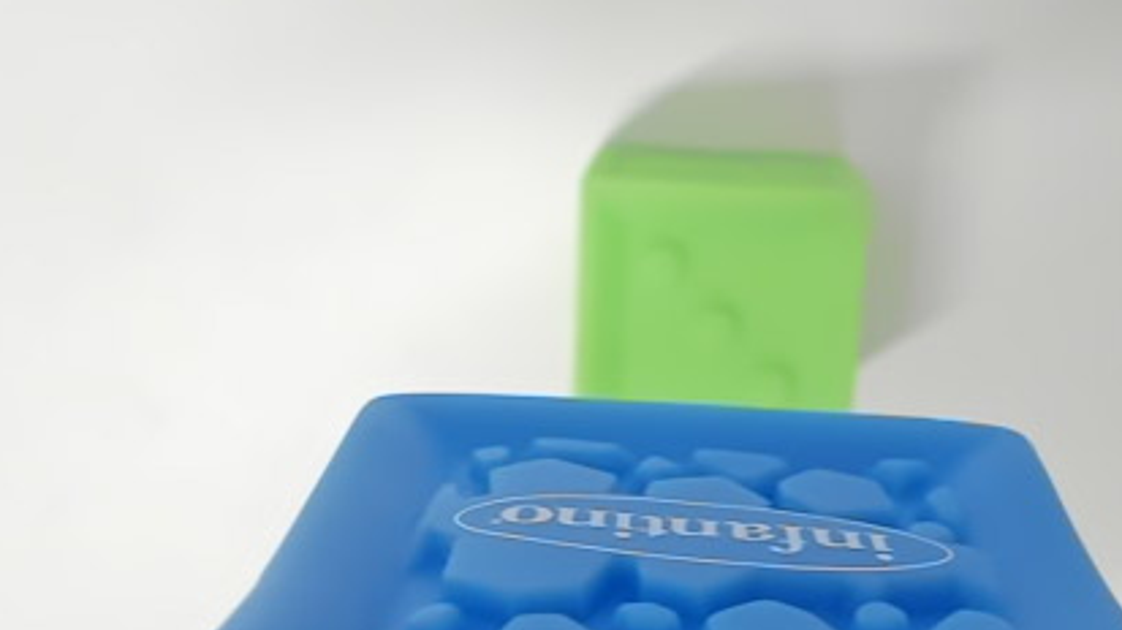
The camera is 0.30 m above the table.
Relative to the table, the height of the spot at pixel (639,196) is 0.05 m.
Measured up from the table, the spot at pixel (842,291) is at 0.05 m.
